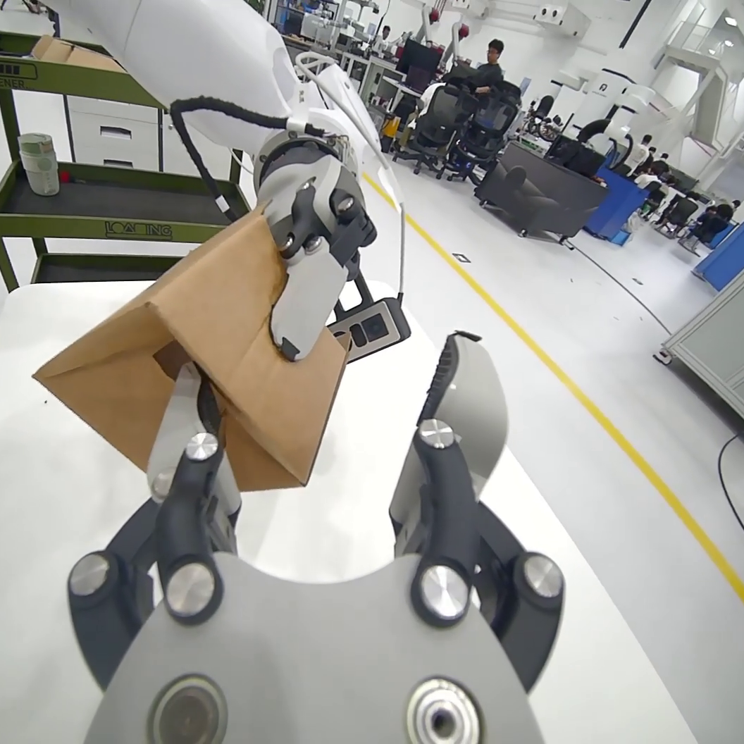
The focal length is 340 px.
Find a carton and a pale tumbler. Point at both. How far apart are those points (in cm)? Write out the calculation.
Carton: pixel (211, 351), depth ≈ 10.7 cm
Pale tumbler: pixel (36, 165), depth ≈ 72.9 cm
Gap across the image ≈ 76.1 cm
Depth gap = 72.9 − 10.7 = 62.2 cm
Total distance = √(gap across the image² + depth gap²) = √(76.1² + 62.2²) = 98.3 cm
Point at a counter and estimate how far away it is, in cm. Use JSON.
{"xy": [32, 492], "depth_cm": 28.4}
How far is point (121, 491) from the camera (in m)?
0.305
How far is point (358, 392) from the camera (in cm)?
45.2
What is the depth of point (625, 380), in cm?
194.7
